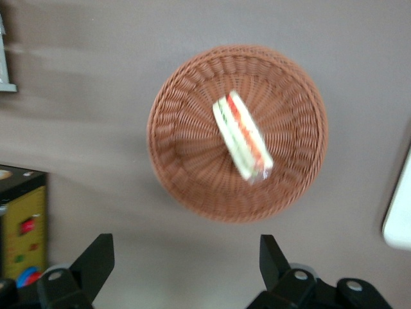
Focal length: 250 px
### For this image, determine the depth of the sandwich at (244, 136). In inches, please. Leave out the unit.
14.4

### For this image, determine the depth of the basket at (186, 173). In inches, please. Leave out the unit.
18.4

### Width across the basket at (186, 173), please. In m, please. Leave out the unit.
0.289

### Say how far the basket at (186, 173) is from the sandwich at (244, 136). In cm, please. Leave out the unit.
15.0

